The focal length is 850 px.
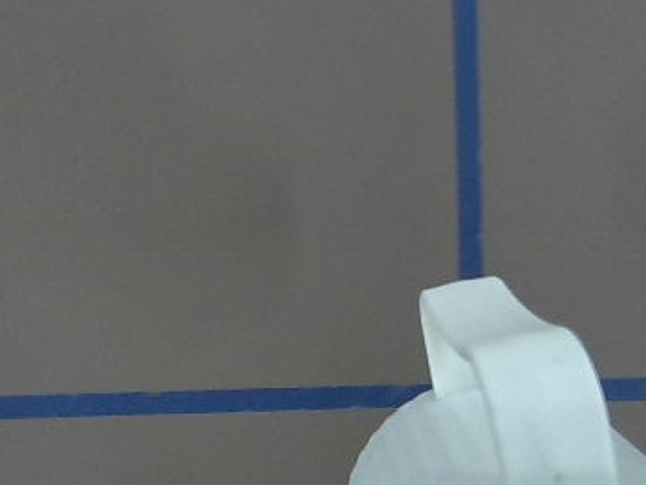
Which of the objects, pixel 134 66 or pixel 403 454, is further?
pixel 134 66

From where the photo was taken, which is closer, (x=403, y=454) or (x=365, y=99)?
(x=403, y=454)

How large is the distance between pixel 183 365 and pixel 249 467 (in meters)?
0.052

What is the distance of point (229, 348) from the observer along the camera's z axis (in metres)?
0.354

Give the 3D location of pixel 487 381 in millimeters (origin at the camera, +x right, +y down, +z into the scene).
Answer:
(29, 25, 151)

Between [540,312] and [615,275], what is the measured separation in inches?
1.36

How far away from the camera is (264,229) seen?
0.351 metres

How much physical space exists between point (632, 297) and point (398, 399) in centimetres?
10.7

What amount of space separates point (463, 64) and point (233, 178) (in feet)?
0.343

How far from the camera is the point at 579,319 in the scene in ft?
1.170

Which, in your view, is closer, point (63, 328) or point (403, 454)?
point (403, 454)

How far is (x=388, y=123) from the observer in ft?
1.147

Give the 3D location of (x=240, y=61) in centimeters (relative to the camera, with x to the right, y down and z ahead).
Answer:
(-3.3, -7.3, 34.6)

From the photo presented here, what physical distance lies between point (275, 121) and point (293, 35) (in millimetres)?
35

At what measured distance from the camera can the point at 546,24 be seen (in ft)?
1.144

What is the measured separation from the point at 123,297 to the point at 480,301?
0.662 ft

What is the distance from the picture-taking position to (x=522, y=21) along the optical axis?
348 mm

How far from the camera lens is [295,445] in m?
0.357

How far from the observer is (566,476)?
0.145 meters

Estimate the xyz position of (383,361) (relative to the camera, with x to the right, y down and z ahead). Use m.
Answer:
(0.025, 0.050, 0.356)

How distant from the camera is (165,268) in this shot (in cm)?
35.1
